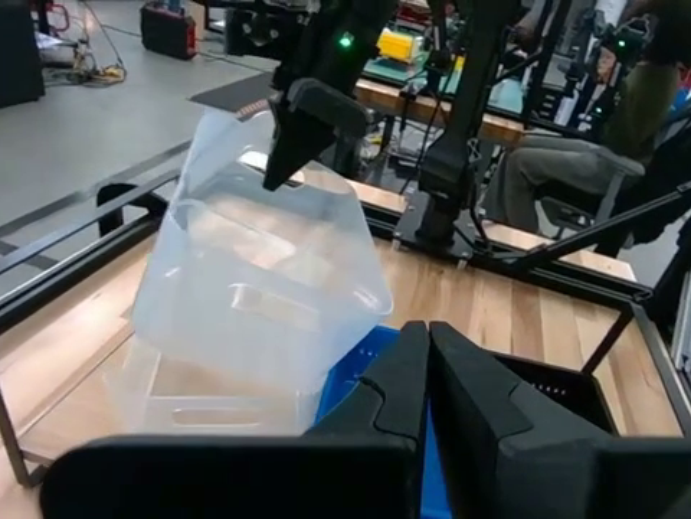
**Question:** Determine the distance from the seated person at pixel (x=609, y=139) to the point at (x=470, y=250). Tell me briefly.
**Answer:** Roughly 3.8 feet in a straight line.

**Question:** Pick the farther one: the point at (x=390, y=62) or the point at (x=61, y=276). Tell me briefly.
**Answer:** The point at (x=390, y=62).

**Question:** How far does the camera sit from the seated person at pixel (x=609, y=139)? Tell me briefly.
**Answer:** Maybe 5.0 feet.

